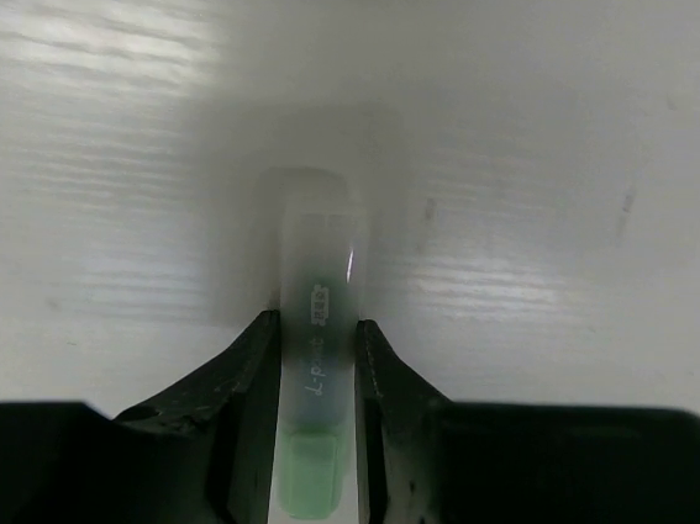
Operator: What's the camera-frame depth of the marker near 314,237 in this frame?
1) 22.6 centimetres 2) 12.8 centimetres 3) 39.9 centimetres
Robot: 2)
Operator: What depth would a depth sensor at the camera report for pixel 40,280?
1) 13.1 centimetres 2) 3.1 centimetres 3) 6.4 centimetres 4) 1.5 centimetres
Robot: 1)
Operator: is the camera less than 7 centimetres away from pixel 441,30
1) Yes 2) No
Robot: 2)
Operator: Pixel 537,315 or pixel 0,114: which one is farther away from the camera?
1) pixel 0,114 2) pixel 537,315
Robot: 2)
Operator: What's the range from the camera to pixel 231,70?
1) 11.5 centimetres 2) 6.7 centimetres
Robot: 1)
